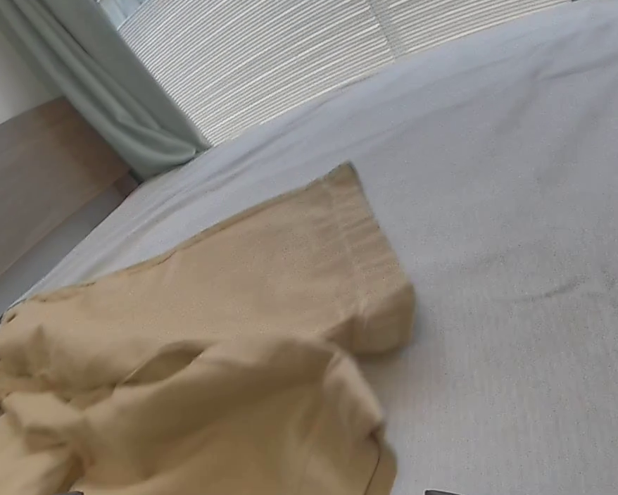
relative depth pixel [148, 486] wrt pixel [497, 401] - 0.024 meters
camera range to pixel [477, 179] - 0.231 meters
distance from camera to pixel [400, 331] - 0.135 meters
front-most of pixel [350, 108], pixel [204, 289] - pixel [204, 289]
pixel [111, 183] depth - 1.229 meters
